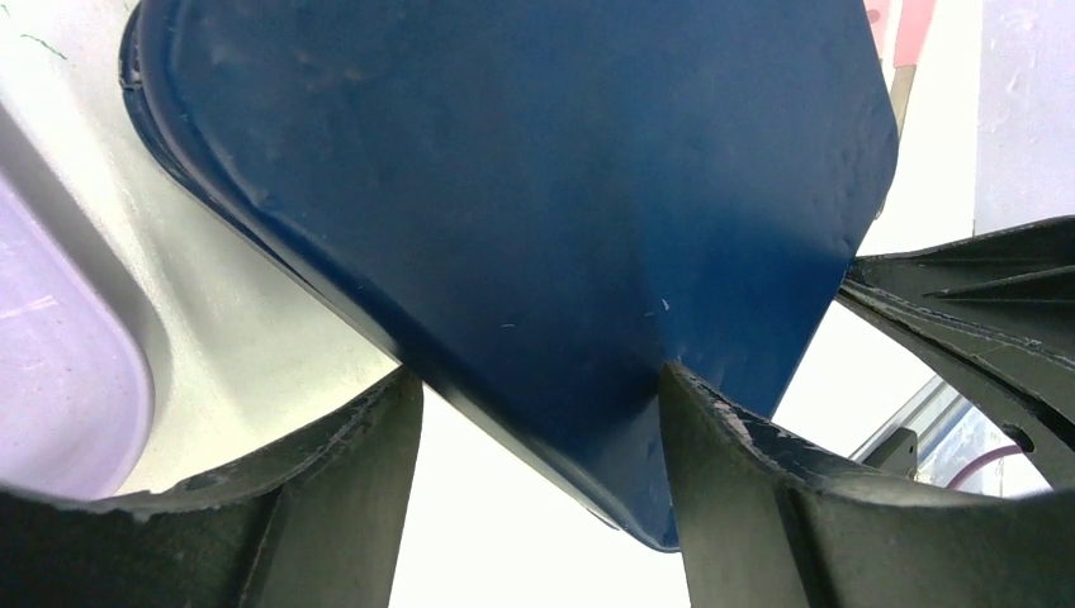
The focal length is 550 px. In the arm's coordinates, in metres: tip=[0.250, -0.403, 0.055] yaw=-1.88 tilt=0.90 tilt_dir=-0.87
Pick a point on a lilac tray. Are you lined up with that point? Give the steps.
Lilac tray: pixel (76, 386)
Going straight down, the gripper lands at: (538, 374)
Gap right in the picture ≈ -0.102 m
Gap up in the picture ≈ 0.003 m
Picture right, in the arm's axes = (cos(yaw), sin(yaw)) = (cos(-1.88), sin(-1.88)) = (-0.304, -0.953)
Picture up, in the arm's axes = (-sin(yaw), cos(yaw)) = (0.953, -0.304)
Move = gap right × picture right + gap up × picture up = -0.102 × (-0.304, -0.953) + 0.003 × (0.953, -0.304) = (0.034, 0.096) m
Target = tip + move = (0.250, -0.403) + (0.034, 0.096) = (0.284, -0.307) m
Distance to move = √(0.034² + 0.096²) = 0.102 m
Lined up (within 0.02 m)? 0.102 ≥ 0.02, so no
